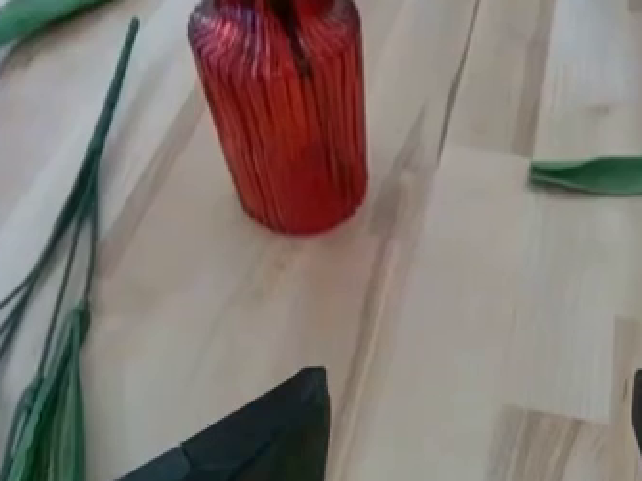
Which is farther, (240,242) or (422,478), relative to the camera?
(240,242)

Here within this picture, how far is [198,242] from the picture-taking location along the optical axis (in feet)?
0.91

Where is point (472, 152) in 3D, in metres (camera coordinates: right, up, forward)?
(0.074, 0.043, 0.296)

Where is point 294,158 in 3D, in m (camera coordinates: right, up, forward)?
(-0.009, 0.031, 0.242)

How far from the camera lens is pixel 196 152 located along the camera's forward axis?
0.31 m

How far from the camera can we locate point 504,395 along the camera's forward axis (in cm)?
22.4

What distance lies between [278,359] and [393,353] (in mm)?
44

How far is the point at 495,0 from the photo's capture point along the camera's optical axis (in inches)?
14.37

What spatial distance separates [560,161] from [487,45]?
0.308ft

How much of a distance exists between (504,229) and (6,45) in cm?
27.4

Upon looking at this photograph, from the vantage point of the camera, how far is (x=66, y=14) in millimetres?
374

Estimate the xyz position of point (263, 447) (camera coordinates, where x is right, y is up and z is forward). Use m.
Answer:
(-0.007, -0.025, 0.076)

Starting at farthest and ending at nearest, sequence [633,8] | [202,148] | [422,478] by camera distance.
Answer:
[633,8]
[202,148]
[422,478]

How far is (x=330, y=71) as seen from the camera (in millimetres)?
220

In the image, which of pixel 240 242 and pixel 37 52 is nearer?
pixel 240 242

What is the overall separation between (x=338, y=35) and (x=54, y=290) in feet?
0.50

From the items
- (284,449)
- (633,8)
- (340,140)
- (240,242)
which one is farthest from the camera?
(633,8)

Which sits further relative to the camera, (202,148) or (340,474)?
(202,148)

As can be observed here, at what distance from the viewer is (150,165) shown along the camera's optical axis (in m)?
0.31

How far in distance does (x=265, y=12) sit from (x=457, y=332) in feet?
0.44

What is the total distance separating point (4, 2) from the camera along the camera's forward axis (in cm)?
38.6

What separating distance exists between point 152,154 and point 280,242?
3.20 inches

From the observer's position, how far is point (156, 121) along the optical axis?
0.32m
